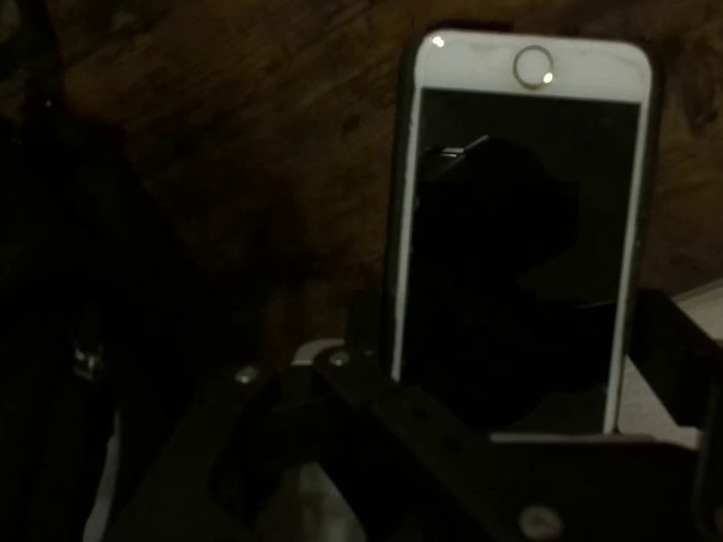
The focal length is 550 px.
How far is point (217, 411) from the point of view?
102 millimetres

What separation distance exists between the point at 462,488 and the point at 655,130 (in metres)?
0.114

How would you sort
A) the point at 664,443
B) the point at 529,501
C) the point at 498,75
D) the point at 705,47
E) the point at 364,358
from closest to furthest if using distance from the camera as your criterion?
1. the point at 529,501
2. the point at 664,443
3. the point at 364,358
4. the point at 498,75
5. the point at 705,47

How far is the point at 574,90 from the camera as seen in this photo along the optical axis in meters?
0.139

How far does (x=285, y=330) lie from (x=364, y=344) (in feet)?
0.721

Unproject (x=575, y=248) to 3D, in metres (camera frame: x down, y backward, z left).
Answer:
(-0.006, -0.148, -0.059)

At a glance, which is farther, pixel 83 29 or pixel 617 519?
pixel 83 29

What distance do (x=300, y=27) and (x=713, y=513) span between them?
259 mm

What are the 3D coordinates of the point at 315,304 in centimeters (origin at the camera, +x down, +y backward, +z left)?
(2.0, -33.3, 2.7)

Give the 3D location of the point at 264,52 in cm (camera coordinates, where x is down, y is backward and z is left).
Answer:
(-10.6, -27.3, 4.7)

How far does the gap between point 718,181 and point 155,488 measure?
0.306 meters

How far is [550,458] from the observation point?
0.284 ft

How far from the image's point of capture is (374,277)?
0.322 m

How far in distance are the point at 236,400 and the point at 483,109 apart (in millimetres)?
94

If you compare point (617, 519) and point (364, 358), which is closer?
point (617, 519)

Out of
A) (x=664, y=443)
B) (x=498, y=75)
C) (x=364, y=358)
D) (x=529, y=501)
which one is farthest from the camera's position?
(x=498, y=75)

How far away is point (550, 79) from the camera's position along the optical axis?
0.458 ft

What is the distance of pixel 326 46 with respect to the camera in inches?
10.61

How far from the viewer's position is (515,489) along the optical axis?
0.072 meters

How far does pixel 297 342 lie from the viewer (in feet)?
1.139

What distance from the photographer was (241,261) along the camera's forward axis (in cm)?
32.4

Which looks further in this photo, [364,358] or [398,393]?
[364,358]

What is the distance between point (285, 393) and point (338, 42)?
20.3cm
